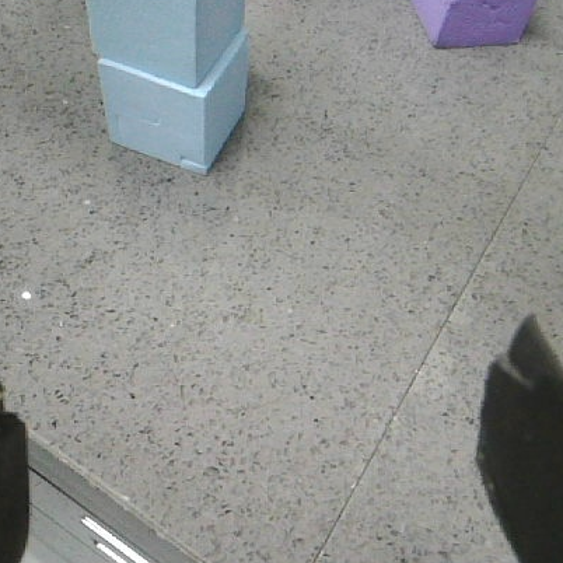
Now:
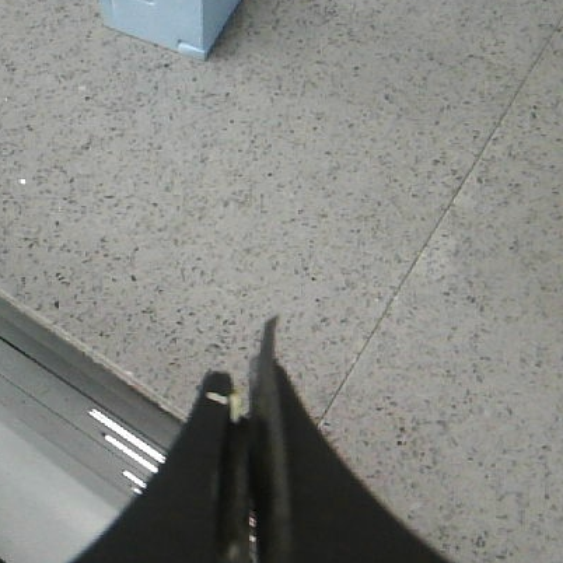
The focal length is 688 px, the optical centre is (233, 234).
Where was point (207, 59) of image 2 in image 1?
[209, 174]
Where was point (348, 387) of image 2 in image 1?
[347, 514]
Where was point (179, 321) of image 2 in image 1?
[178, 442]
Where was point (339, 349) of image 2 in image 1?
[339, 473]
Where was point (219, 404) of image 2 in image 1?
on the gripper
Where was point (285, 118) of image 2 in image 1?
[283, 232]
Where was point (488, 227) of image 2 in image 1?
[484, 345]
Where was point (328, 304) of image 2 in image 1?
[327, 425]
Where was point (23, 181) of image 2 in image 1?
[26, 295]
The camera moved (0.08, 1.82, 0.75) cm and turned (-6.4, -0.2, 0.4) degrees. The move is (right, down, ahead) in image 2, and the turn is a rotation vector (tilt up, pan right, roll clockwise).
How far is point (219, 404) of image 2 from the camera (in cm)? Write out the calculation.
Match in image 1: it moves with the camera, so can't triangulate
Depth by eye ≈ 9.9 cm
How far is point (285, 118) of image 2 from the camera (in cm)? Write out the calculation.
Match in image 1: (283, 232)
Lens distortion: small
Corrected for the turn = (283, 232) rotated by (6.4, 0.2, -0.4) degrees = (285, 154)
Disparity in y = 154 − 118 = 36 px
Pixels from centre = 154 − 234 = -80 px
Depth = (focal length × move down − pixels from centre × move ahead) / disparity = (688 × 1.82 − (-80) × 0.75) / 36 = (1252.16 − (-60)) / 36 = 1312.16 / 36 = 36.4 cm
